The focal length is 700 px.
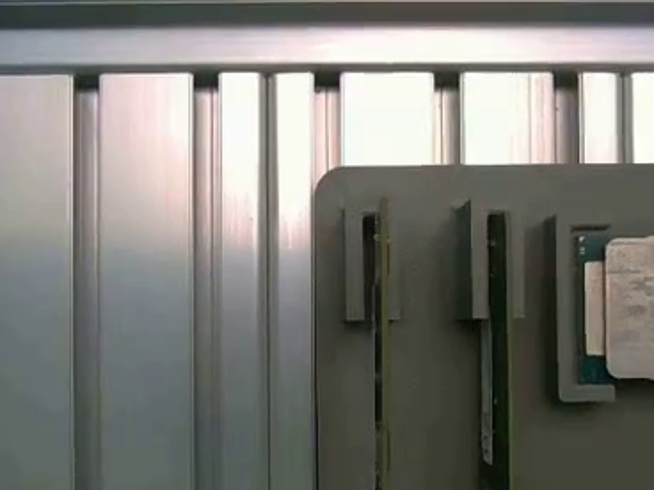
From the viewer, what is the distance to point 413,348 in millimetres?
221

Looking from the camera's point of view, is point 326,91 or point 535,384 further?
point 326,91

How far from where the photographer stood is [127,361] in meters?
0.228

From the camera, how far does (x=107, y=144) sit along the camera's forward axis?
0.237 m

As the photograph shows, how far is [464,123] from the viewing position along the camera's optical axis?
237 mm

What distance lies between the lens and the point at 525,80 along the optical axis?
239mm

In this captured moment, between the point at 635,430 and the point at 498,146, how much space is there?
10.2 cm

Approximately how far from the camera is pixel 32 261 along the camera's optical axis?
0.232 meters

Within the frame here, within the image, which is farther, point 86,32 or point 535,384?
point 86,32

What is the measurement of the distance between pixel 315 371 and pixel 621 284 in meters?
0.098

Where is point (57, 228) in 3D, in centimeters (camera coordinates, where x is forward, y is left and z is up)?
(23.4, 8.9, 0.5)

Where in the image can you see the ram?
(381, 395)

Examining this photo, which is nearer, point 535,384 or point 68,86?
point 535,384

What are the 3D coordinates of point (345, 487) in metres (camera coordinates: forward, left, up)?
(0.219, -0.006, -0.078)

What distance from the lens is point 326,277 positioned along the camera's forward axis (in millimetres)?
227

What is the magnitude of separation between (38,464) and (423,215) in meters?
0.150

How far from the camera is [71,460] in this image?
0.733 feet

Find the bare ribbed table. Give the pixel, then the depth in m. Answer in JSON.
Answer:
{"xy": [36, 379], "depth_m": 0.227}
